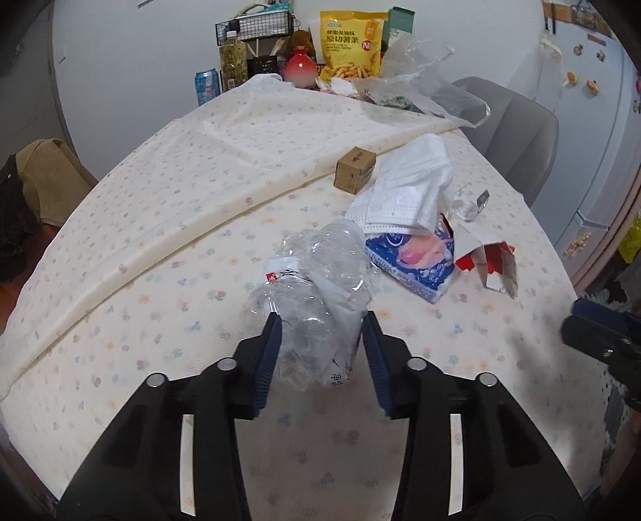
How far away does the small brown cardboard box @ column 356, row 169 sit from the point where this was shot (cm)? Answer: 22.1 cm
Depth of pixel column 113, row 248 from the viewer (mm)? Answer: 185 mm
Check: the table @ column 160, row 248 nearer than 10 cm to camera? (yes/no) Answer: No
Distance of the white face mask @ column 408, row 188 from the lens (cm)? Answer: 17.8 cm
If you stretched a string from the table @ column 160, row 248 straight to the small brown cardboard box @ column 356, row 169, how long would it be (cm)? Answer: 18.8 cm
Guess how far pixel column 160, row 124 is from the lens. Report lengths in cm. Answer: 88.1 cm
